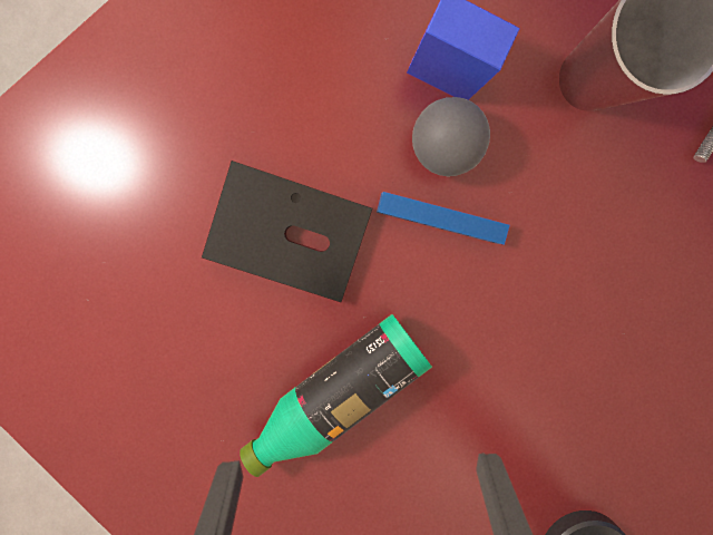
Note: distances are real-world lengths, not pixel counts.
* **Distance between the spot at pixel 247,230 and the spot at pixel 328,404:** 169 mm
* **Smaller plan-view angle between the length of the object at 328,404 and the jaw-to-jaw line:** 36°
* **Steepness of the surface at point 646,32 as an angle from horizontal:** 83°
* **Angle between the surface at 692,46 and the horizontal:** 83°
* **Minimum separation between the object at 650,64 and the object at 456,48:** 64 mm
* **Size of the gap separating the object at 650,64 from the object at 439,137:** 86 mm
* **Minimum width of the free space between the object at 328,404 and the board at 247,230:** 36 mm
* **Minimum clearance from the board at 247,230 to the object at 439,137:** 59 mm
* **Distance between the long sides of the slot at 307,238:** 15 mm
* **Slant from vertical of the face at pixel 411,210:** 90°
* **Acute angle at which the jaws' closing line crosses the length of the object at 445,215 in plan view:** 16°
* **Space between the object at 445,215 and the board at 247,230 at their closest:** 6 mm
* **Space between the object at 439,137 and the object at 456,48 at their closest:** 11 mm
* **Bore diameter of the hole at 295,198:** 9 mm
